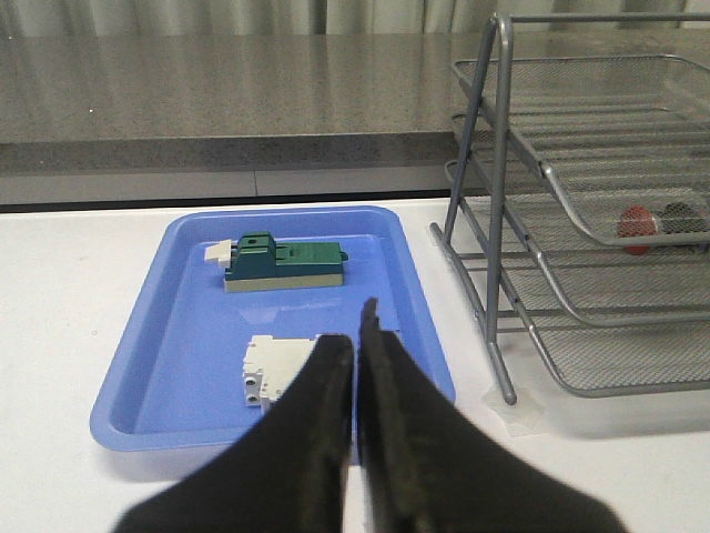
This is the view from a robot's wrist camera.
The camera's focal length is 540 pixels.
(1) When you look at this photo, can you tell me which of the two, the surface at (x=355, y=170) or the surface at (x=541, y=384), is positioned farther away from the camera that took it?
Solution: The surface at (x=355, y=170).
(2) How far is it from the surface at (x=637, y=339) over to the surface at (x=355, y=170)?
Solution: 379 millimetres.
(3) Nearer to camera: the surface at (x=214, y=473), or the surface at (x=637, y=339)?
Solution: The surface at (x=214, y=473).
(4) Can you tell if the surface at (x=561, y=362) is closer to the camera than the surface at (x=294, y=275)?
Solution: Yep.
(5) Camera-to-surface at (x=119, y=509) range?
Solution: 359 millimetres.
(6) From the surface at (x=119, y=509), how far is the surface at (x=561, y=362)?
Solution: 352 millimetres.
